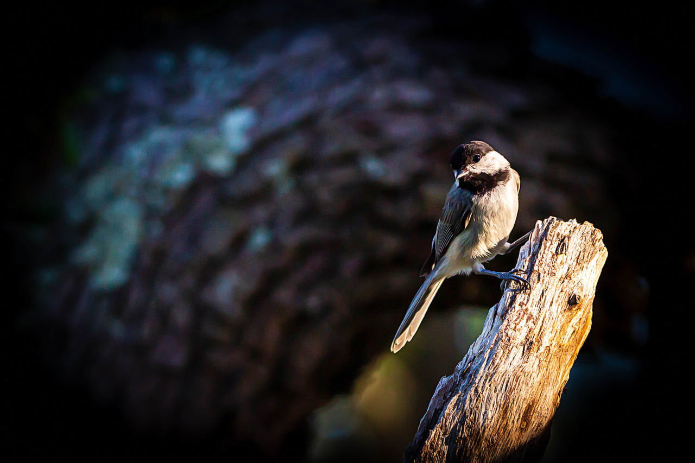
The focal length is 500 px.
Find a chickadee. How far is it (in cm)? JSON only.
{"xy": [468, 227], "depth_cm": 24.7}
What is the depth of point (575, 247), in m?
0.23
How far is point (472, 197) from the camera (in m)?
0.24
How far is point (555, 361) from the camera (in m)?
0.22
